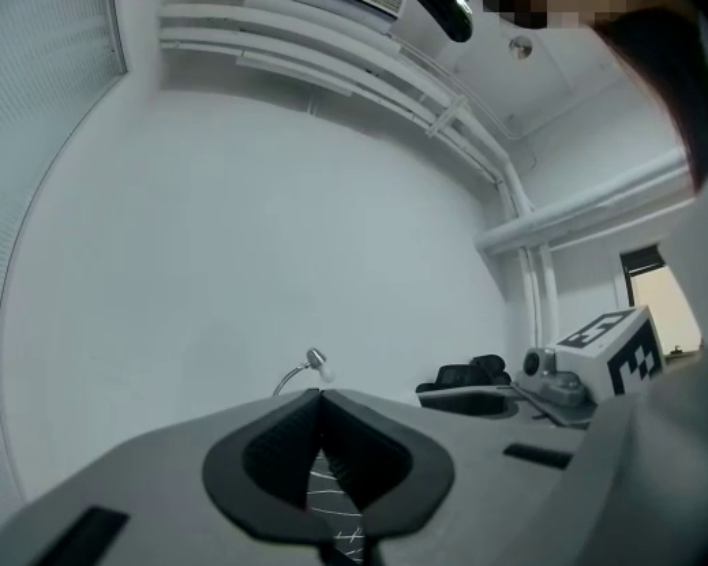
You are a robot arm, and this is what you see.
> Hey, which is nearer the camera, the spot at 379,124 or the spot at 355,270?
the spot at 355,270
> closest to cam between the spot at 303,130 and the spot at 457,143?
the spot at 303,130
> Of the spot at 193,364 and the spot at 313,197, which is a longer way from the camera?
the spot at 313,197
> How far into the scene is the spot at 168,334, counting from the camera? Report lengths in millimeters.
607 mm
